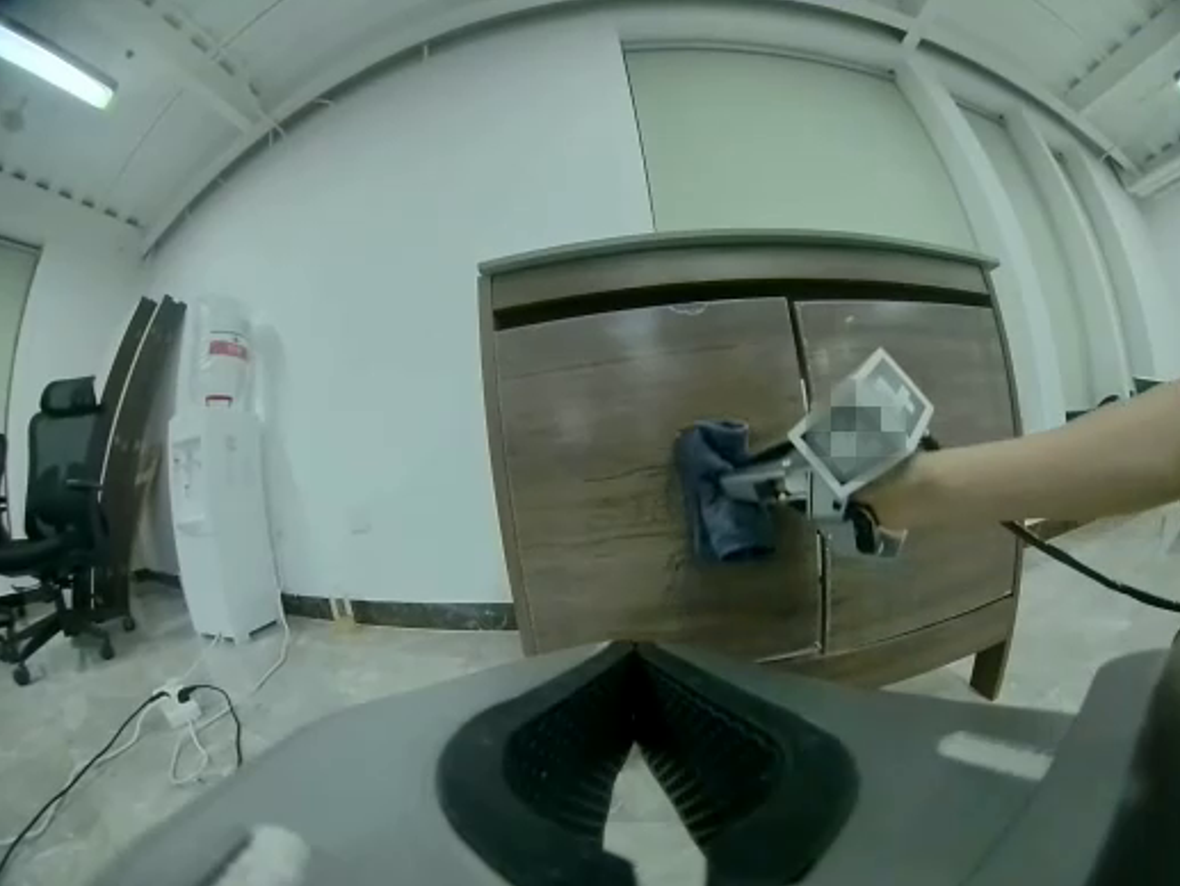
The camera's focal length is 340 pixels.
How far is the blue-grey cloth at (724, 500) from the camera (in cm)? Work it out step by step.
Physical size ≈ 14.7 cm
Edges: (709, 420), (736, 561)
Size in pixels = sqrt((736 - 709)^2 + (561 - 420)^2) = 144 px
Depth = focal length * physical size / size in pixels = 340 * 14.7 / 144 = 34.7 cm
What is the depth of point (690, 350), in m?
0.377
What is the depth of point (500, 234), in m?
0.905
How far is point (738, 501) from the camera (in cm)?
33.8
